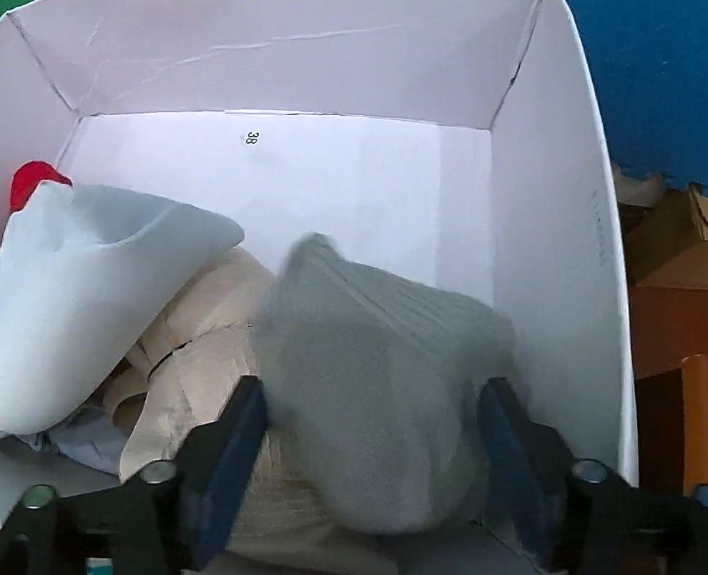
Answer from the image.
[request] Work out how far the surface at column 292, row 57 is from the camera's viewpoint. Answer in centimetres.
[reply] 21.8 centimetres
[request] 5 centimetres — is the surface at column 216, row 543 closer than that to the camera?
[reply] No
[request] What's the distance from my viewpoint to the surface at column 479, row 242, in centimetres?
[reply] 22.7 centimetres
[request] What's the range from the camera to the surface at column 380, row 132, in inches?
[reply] 9.8 inches
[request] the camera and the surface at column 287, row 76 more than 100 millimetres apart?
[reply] Yes
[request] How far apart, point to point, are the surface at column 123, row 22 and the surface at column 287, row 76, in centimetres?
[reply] 10.5 centimetres
